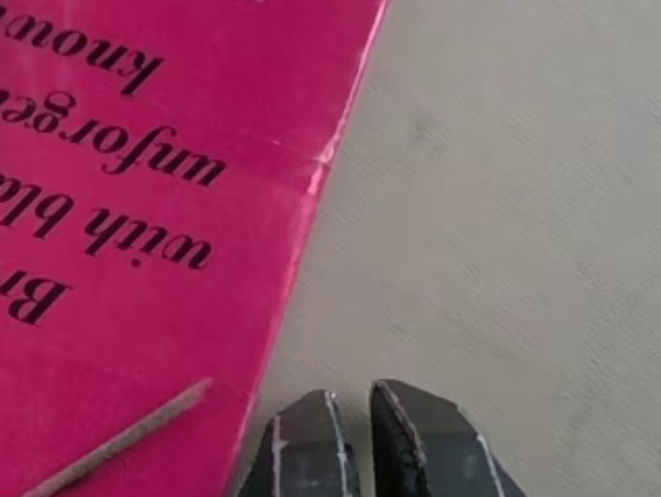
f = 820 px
The range from the camera to the pink book at (x=148, y=222) is 95mm.
The distance between the lens and the spot at (x=315, y=413) is 88mm.
Measured from the camera, the spot at (x=382, y=293) is 109mm away.
The camera sees the spot at (x=519, y=264) at a depth of 111mm.
